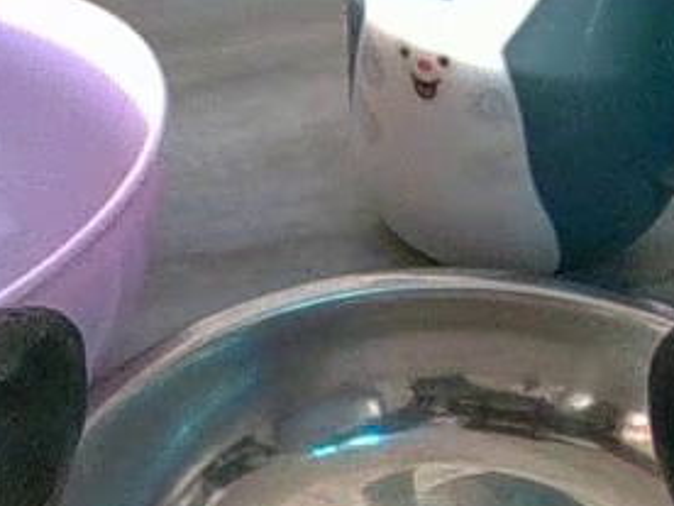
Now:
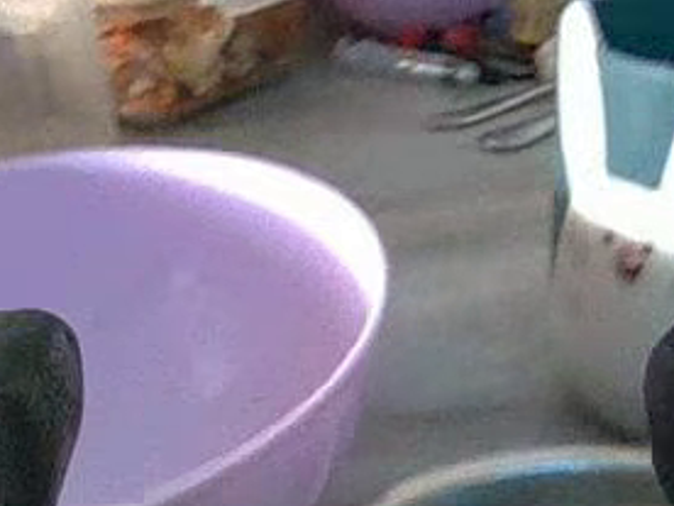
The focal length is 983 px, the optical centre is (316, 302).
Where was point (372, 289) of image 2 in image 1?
[150, 112]
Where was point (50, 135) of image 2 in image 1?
out of view
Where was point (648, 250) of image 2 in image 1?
[444, 61]
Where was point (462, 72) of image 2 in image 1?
out of view
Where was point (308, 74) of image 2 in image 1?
out of view
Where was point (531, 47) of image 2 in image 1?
out of view
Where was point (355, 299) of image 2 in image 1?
[135, 127]
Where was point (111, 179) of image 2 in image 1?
out of view
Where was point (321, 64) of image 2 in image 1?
out of view
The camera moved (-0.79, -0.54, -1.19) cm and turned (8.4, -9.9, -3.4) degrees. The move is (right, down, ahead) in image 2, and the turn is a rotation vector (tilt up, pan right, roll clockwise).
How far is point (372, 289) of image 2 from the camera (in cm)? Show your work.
Same point in image 1: (150, 112)
Lens distortion: small
Corrected for the turn = (150, 112) rotated by (-8.4, 9.9, 3.4) degrees = (330, 256)
Disparity in x = 330 - 372 = -42 px
Pixels from centre = 330 - 316 = 14 px
Depth = (focal length * move right - pixels from centre * move ahead) / disparity = (983 * (-0.79) - 14 * (-1.19)) / (-42) = (-776.57 - (-16.66)) / (-42) = -759.91 / (-42) = 18.1 cm
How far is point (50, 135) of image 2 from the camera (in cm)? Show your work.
Same point in image 1: out of view, so can't triangulate
Estimated depth ~ 33.3 cm
